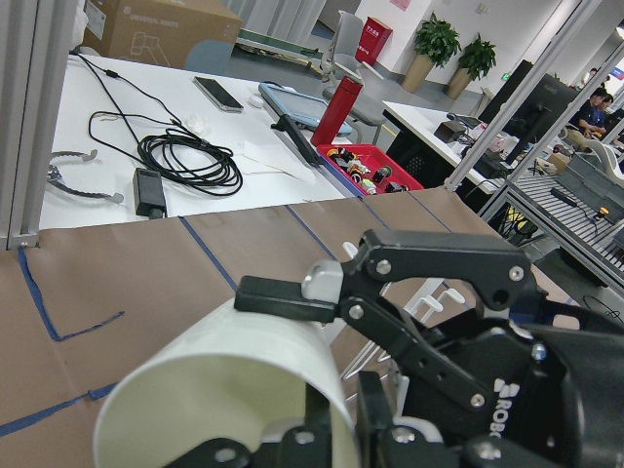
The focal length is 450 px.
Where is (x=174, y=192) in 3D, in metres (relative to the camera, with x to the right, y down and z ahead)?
(-0.276, -0.080, 0.876)

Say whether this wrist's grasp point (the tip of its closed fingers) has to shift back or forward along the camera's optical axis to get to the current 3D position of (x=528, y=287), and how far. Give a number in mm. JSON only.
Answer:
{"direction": "forward", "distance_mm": 39}

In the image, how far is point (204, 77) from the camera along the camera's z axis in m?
1.340

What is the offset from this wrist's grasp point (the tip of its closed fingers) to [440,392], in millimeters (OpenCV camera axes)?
(35, 2, 10)

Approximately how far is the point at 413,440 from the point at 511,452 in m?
0.023

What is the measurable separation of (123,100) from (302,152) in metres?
0.475

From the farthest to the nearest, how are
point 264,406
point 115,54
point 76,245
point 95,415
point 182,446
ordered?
point 115,54 > point 76,245 > point 95,415 > point 264,406 > point 182,446

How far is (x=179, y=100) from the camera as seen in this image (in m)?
1.175

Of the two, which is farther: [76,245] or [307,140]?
[307,140]

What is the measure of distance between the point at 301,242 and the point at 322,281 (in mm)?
649

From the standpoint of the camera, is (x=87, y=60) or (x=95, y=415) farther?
(x=87, y=60)

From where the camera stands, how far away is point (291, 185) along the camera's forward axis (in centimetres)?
111.8

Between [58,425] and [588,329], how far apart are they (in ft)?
1.425

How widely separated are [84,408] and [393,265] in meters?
0.401

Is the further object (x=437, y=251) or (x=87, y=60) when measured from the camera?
(x=87, y=60)

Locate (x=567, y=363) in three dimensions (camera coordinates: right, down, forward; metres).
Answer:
(0.091, 0.047, 0.163)

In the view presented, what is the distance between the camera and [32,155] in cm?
45.8

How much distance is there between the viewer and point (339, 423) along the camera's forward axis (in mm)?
150

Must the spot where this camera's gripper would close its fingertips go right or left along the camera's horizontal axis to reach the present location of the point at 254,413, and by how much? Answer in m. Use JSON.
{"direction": "left", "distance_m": 0.039}

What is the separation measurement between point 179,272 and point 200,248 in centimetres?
6.6

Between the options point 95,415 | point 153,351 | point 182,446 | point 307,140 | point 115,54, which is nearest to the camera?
point 182,446

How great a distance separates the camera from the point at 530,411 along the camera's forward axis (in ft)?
0.562

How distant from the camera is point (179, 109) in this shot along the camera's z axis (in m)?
1.138

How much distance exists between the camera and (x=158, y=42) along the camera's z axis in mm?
2686

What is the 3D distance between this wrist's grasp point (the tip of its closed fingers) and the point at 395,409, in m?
0.018

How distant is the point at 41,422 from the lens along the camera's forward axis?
15.97 inches

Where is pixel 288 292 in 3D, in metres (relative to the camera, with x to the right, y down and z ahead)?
(-0.011, 0.022, 0.169)
